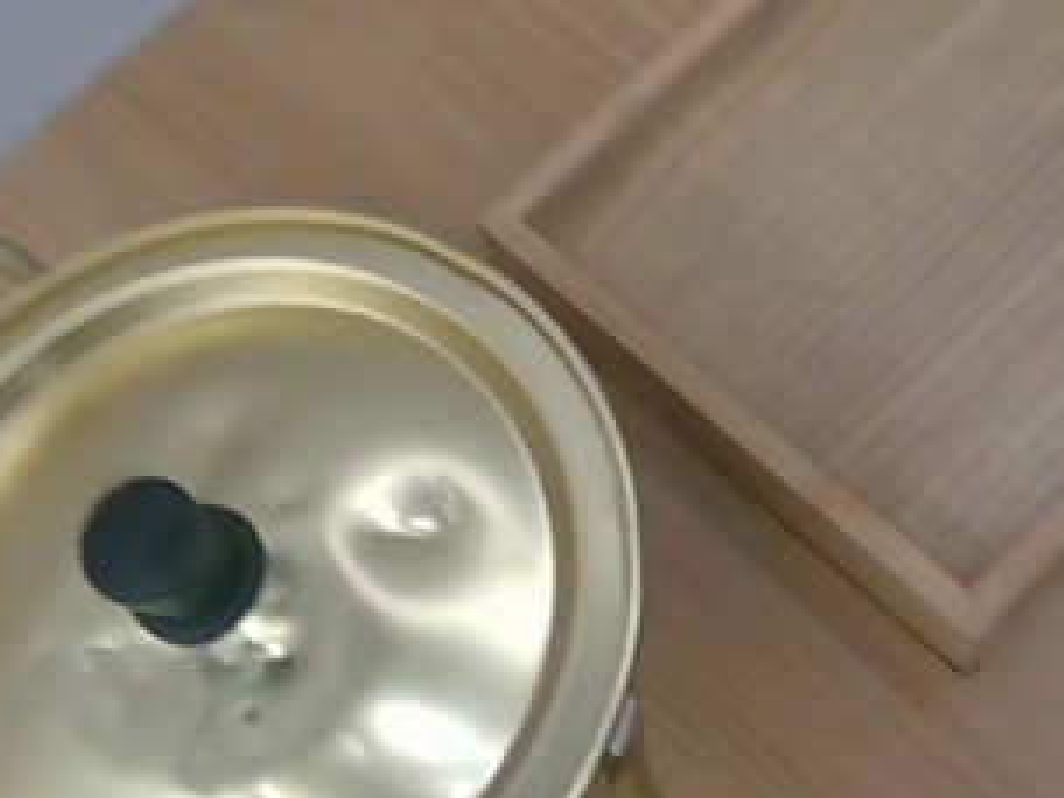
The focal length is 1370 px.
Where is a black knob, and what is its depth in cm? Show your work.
Pixel: (180, 558)
Endpoints: (88, 520), (254, 603)
Size in pixels = √((254 - 88)² + (603 - 520)²) = 186 px
True size ≈ 3.3 cm
Depth = focal length × true size / size in pixels = 1370 × 3.3 / 186 = 24.3 cm
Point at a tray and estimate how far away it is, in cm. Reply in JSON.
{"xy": [950, 218], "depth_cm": 33.7}
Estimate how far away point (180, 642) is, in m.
0.251
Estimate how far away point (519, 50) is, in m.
0.388
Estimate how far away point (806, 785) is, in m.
0.302
